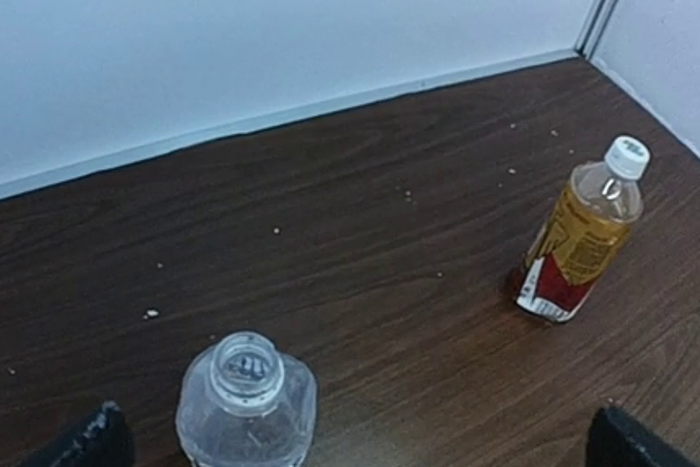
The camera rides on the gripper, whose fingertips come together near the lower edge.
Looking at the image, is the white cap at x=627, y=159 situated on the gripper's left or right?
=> right
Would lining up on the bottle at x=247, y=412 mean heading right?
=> No.
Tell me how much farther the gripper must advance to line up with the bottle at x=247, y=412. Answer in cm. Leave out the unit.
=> 8.4
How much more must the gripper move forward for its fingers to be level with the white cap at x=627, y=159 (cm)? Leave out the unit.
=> 27.1
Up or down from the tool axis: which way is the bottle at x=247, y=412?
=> down
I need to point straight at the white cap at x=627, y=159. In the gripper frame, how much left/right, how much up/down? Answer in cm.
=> right by 19.4; down by 6.2
